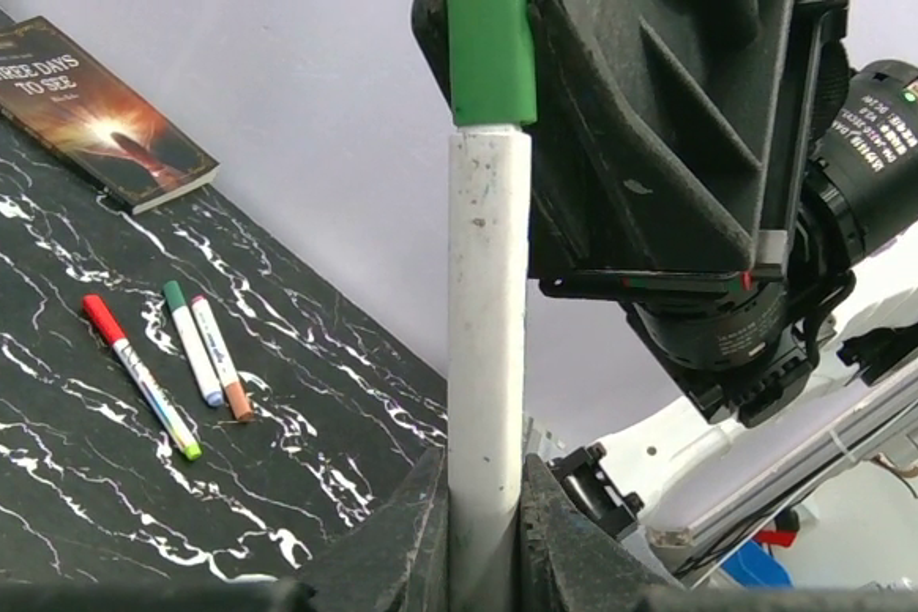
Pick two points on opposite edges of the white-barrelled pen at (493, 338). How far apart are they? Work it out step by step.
Actual size ≈ 1.2 cm
Edges: (449, 338), (524, 338)
Size in pixels = 524 - 449 = 75 px
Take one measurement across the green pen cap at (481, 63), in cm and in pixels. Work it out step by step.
Actual size ≈ 1.2 cm
Edges: (451, 65), (534, 61)
Size in pixels = √((534 - 451)² + (65 - 61)²) = 83 px
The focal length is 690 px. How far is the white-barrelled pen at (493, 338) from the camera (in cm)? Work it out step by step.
Depth = focal length · actual size / size in pixels = 690 · 1.2 / 75 = 11.0 cm
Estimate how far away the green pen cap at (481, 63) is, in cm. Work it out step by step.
Depth = focal length · actual size / size in pixels = 690 · 1.2 / 83 = 10.0 cm
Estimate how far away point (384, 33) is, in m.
0.664
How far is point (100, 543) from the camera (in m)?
0.369
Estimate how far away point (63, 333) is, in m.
0.448
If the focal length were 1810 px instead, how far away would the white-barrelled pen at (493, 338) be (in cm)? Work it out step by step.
Depth = focal length · actual size / size in pixels = 1810 · 1.2 / 75 = 29.0 cm
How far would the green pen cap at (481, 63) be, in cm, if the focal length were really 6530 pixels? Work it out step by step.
Depth = focal length · actual size / size in pixels = 6530 · 1.2 / 83 = 94.4 cm
